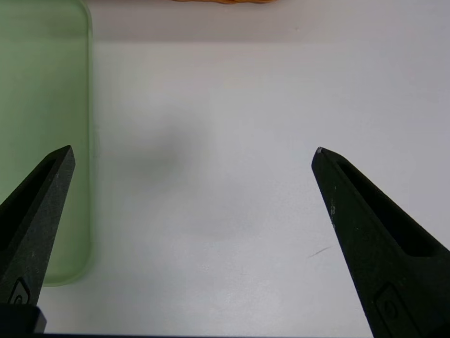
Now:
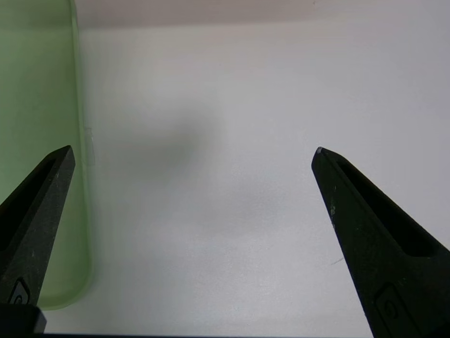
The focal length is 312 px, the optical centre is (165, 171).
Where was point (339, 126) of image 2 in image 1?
[316, 134]
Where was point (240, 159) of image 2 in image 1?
[229, 159]
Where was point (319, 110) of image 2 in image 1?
[299, 118]
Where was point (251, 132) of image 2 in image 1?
[239, 136]
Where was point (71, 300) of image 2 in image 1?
[72, 280]
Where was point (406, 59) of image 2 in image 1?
[375, 78]
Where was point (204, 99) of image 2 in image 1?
[199, 105]
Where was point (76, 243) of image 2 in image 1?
[79, 228]
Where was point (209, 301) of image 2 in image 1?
[197, 285]
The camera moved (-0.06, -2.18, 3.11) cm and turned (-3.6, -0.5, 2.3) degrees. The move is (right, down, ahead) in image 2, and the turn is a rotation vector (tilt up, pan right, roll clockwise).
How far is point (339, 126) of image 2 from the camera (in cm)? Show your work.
In image 1: (316, 134)
Lens distortion: small
With the camera's turn undone = (316, 134) rotated by (3.6, 0.5, -2.3) degrees = (319, 108)
Disparity in x = 319 − 339 = -20 px
Pixels from centre = 319 − 165 = 154 px
Depth = (focal length × move right − pixels from centre × move ahead) ÷ disparity = (312 × (-0.06) − 154 × 3.11) ÷ (-20) = (-18.72 − 478.94) ÷ (-20) = -497.66 ÷ (-20) = 24.9 cm
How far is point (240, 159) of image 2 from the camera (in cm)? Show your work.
In image 1: (229, 159)
Lens distortion: small
With the camera's turn undone = (229, 159) rotated by (3.6, 0.5, -2.3) degrees = (231, 137)
Disparity in y = 137 − 159 = -22 px
Pixels from centre = 137 − 171 = -34 px
Depth = (focal length × move down − pixels from centre × move ahead) ÷ disparity = (312 × (-2.18) − (-34) × 3.11) ÷ (-22) = (-680.16 − (-105.74)) ÷ (-22) = -574.42 ÷ (-22) = 26.1 cm
